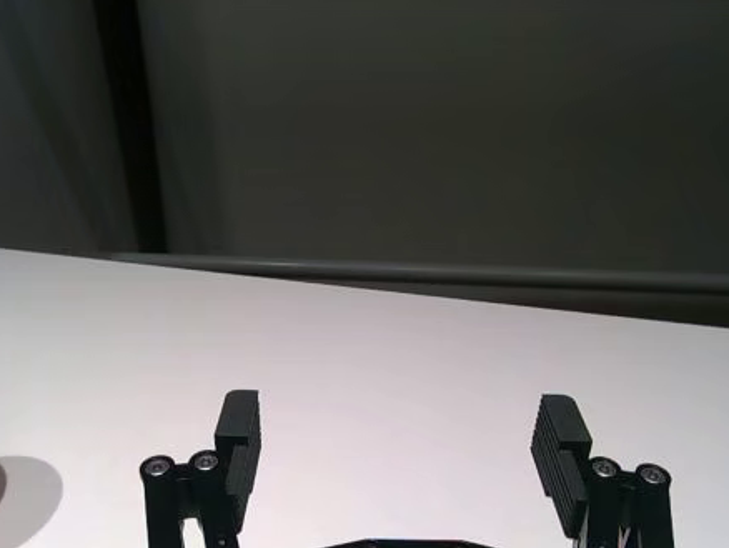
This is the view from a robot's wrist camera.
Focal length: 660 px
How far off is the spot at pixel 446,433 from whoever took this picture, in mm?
325 millimeters

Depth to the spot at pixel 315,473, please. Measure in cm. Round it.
30 centimeters

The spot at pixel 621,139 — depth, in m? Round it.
0.85 meters

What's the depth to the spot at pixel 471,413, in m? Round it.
0.34 meters

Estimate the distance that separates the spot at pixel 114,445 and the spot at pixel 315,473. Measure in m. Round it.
0.10 meters

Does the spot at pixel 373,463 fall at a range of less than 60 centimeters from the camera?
yes

